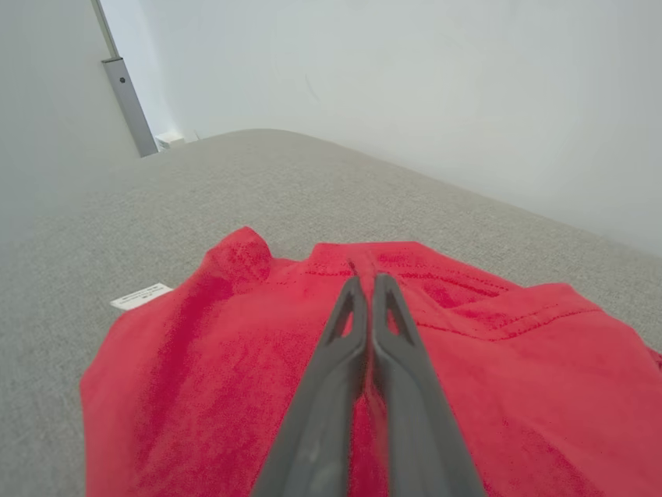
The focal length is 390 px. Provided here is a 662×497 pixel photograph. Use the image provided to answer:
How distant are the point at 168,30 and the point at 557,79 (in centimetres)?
77.0

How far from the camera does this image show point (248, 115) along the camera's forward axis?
30.14 inches

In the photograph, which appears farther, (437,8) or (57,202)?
(437,8)

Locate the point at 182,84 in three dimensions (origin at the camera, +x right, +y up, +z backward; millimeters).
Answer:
(-312, 349, -893)

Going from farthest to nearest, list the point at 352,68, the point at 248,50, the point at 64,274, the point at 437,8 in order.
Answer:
the point at 248,50 → the point at 352,68 → the point at 437,8 → the point at 64,274

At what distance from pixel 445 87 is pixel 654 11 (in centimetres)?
20.9

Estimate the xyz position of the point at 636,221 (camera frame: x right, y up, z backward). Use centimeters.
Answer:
(30.8, 2.9, -35.0)

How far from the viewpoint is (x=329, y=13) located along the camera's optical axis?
0.531 meters

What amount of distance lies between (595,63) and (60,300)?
0.447m

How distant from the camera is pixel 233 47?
2.328 ft

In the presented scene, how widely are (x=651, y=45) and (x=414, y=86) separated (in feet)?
0.824

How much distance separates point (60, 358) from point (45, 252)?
11.2cm

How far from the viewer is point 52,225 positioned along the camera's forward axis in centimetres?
30.2

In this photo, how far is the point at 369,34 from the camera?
0.498m

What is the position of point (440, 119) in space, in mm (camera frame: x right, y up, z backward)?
(136, 159, -472)

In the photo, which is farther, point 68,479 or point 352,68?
point 352,68

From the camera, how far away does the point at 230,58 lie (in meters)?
0.729

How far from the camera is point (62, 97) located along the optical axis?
85.8 centimetres

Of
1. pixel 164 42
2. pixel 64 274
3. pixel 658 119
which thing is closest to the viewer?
pixel 64 274

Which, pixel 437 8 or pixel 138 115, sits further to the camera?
pixel 138 115

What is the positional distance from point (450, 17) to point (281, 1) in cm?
27.8

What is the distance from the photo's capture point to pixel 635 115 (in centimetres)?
32.0

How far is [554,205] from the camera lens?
0.409 metres
